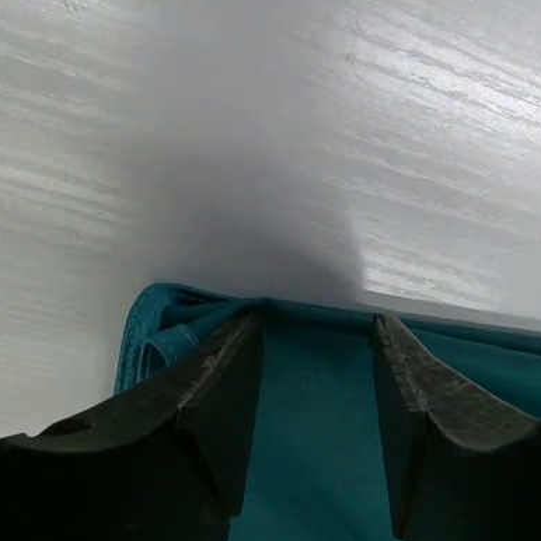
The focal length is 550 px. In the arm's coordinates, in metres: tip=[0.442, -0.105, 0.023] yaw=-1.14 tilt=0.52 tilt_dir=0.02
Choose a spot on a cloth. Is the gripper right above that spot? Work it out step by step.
Cloth: pixel (310, 529)
Going straight down, the gripper lands at: (311, 310)
Offset right in the picture ≈ -0.003 m
Offset up in the picture ≈ -0.083 m
Picture right, in the arm's axes = (cos(yaw), sin(yaw)) = (cos(-1.14), sin(-1.14)) = (0.418, -0.909)
Picture up, in the arm's axes = (-sin(yaw), cos(yaw)) = (0.909, 0.418)
Move = offset right × picture right + offset up × picture up = -0.003 × (0.418, -0.909) + (-0.083) × (0.909, 0.418) = (-0.077, -0.032) m
New position = tip + move = (0.442, -0.105) + (-0.077, -0.032) = (0.365, -0.137) m
Length of the move = √((-0.077)² + (-0.032)²) = 0.083 m
Lined up (within 0.02 m)? 0.083 ≥ 0.02, so no
